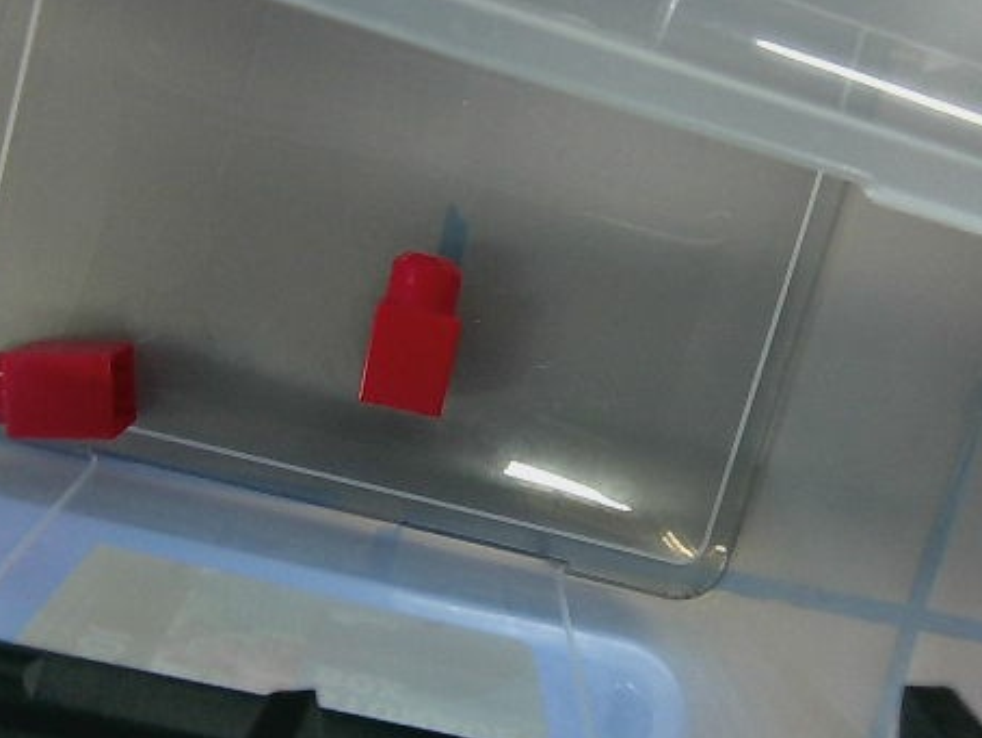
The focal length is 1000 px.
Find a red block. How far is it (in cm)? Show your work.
Pixel: (52, 392)
Edges: (44, 343), (44, 438)
Size in the image = 438 - 343 = 95 px
Actual size ≈ 3.3 cm
Distance from the camera = focal length · actual size / size in the image = 1000 · 3.3 / 95 = 34.7 cm
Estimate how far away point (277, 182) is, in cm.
38.0
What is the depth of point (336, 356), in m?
0.391
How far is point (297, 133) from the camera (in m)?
0.378
